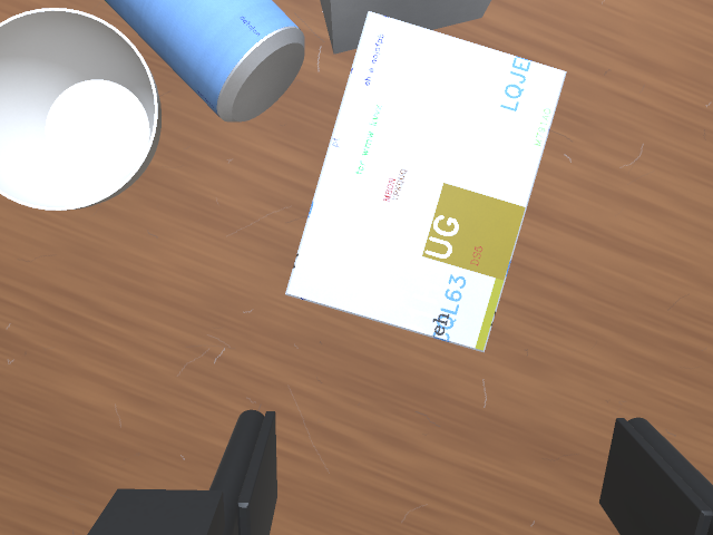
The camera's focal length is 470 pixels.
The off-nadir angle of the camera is 1 degree.
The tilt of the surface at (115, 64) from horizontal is 58 degrees.
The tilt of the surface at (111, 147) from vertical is 90 degrees.
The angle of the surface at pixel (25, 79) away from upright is 30 degrees.
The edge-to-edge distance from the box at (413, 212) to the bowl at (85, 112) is 7.5 cm.
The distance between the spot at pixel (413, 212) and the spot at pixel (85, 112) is 17.4 cm.
